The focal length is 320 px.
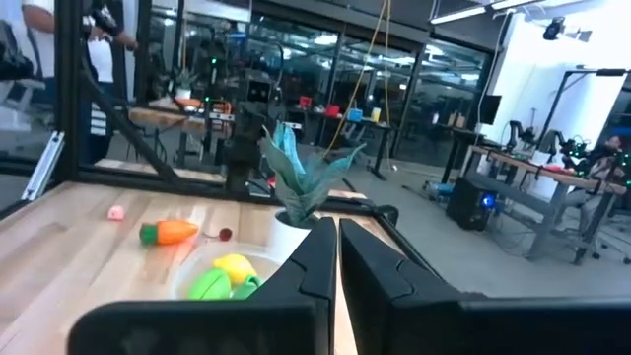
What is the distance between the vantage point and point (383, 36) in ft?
14.784

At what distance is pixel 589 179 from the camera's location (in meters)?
2.858

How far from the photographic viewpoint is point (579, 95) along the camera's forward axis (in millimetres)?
3677

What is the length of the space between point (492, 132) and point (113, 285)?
176.77 inches

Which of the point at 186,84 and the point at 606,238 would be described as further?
the point at 606,238

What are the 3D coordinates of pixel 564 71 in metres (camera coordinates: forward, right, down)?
(3.782, 2.995, -1.257)

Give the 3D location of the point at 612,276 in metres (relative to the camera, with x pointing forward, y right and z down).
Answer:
(3.028, 2.854, 0.950)

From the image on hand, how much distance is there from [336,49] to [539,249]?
339.3 centimetres

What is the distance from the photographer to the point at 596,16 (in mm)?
3601

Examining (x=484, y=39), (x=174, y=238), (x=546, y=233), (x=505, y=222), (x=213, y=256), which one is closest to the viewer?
(x=213, y=256)

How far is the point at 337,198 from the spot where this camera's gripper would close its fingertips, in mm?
792

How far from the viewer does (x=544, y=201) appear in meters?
3.048

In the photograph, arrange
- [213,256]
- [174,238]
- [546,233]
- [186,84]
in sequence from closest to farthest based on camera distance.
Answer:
[213,256]
[174,238]
[186,84]
[546,233]

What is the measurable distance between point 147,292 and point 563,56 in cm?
491.0

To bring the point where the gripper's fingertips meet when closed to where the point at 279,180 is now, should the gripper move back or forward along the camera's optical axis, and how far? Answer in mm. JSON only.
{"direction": "forward", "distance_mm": 404}

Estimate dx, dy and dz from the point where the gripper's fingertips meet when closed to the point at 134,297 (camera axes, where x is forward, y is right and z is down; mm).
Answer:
(298, -239, 136)

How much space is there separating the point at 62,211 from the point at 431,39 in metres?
4.960

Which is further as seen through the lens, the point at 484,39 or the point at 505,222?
the point at 484,39

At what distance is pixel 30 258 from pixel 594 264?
14.292 feet

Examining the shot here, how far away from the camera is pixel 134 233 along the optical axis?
54.8 centimetres

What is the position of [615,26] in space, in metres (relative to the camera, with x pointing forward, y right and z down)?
(3.486, 3.309, -1.649)

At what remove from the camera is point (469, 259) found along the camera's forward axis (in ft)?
9.042

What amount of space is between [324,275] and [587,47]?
5017mm

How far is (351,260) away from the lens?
87 mm

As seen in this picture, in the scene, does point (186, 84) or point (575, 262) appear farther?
point (575, 262)

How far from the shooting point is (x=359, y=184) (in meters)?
4.326

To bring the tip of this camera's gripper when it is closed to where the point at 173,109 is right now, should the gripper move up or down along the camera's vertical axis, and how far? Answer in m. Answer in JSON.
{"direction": "up", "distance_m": 0.389}
